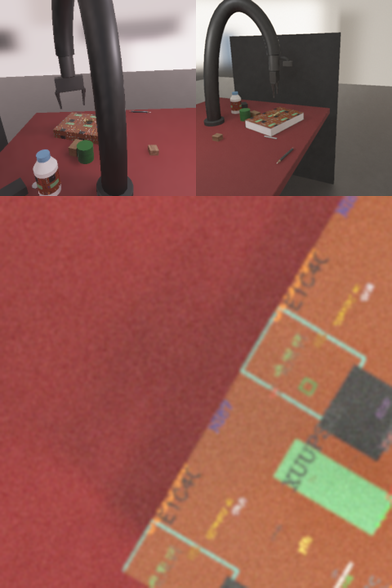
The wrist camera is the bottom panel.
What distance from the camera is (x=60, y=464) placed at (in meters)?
0.275

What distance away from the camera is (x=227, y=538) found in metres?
0.223

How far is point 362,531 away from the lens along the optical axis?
213 millimetres

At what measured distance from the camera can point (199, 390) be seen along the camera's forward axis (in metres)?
0.261

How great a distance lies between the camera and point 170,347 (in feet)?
0.865
